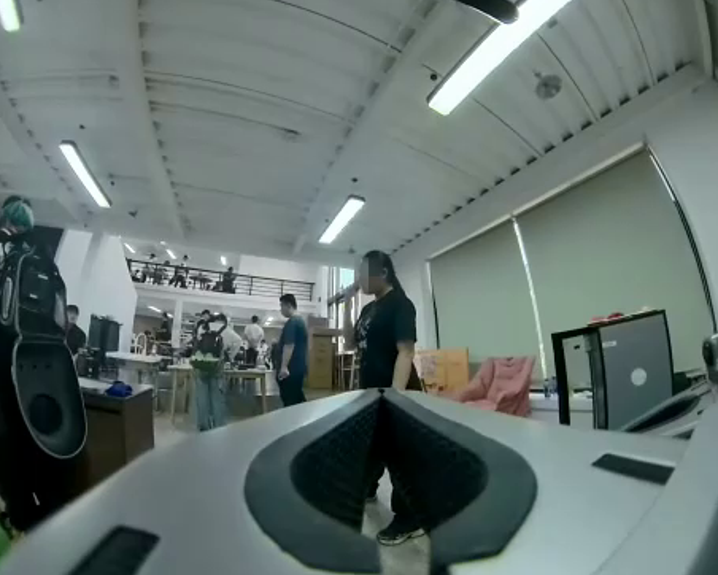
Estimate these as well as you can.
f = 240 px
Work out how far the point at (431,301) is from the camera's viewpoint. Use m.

approximately 4.004m

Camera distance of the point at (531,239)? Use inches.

approximately 97.0in

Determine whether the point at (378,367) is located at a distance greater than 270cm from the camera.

nope

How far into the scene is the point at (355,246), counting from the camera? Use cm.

approximately 447.3cm

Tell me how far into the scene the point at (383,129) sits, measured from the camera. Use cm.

approximately 191.0cm

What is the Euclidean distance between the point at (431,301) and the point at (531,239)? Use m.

approximately 1.936m

